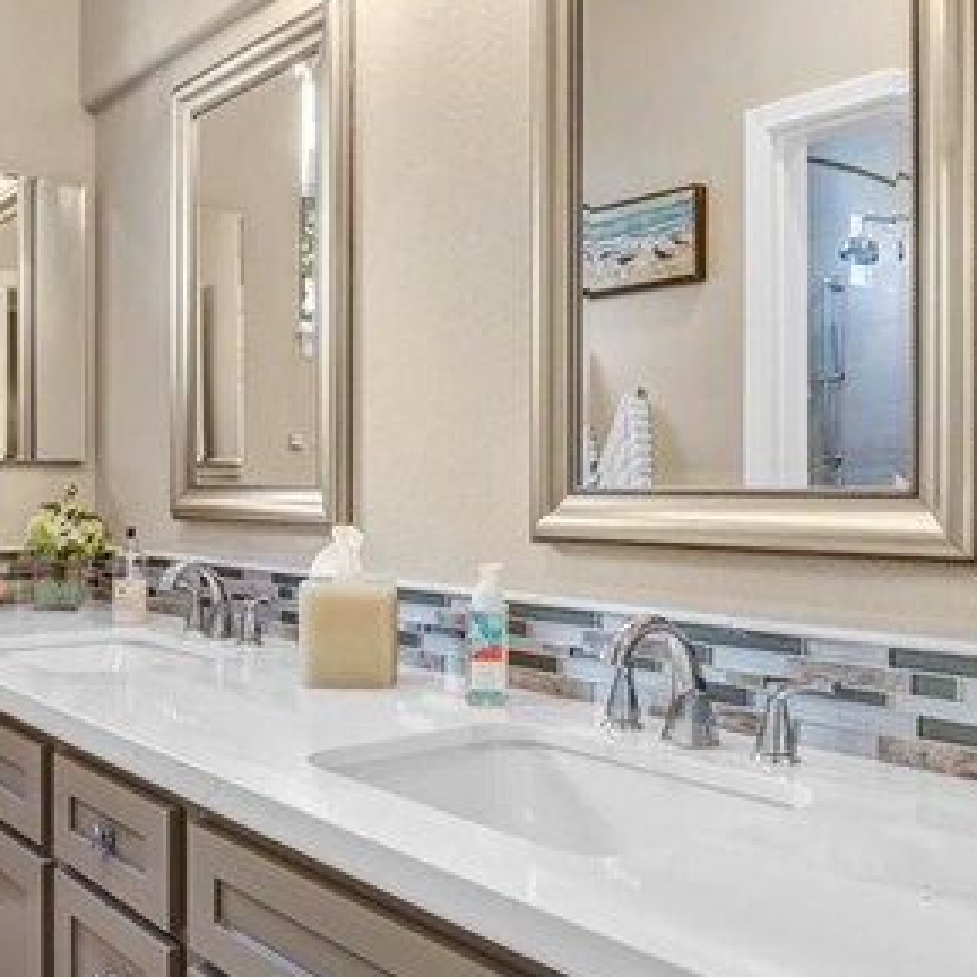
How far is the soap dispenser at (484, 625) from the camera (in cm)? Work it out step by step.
Edges: (487, 563), (487, 703)
True span ~ 18.4 cm
Apparent span = 703 - 563 = 140 px
Focal length ~ 1160 px
Depth = focal length * true span / apparent span = 1160 * 18.4 / 140 = 152.5 cm
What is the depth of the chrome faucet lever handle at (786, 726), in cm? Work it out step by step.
Edges: (793, 680), (793, 765)
True span ~ 9.1 cm
Apparent span = 765 - 680 = 85 px
Depth = focal length * true span / apparent span = 1160 * 9.1 / 85 = 124.2 cm
